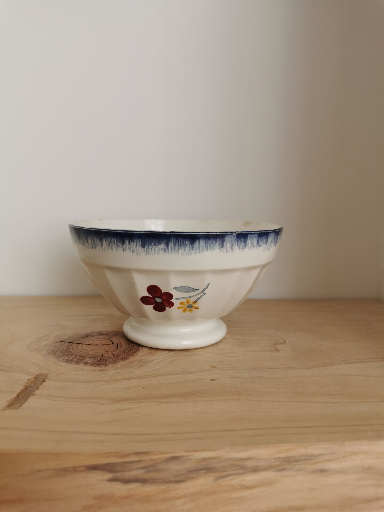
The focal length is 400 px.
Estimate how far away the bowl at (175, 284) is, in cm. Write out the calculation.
Endpoints: (70, 231), (282, 231)
True span ≈ 15.9 cm
Span in pixels = 282 − 70 = 212 px
Distance = focal length × true span ÷ span in pixels = 400 × 15.9 ÷ 212 = 30.0 cm
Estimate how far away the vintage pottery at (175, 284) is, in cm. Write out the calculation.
Endpoints: (70, 233), (282, 233)
True span ≈ 15.9 cm
Span in pixels = 282 − 70 = 212 px
Distance = focal length × true span ÷ span in pixels = 400 × 15.9 ÷ 212 = 30.0 cm
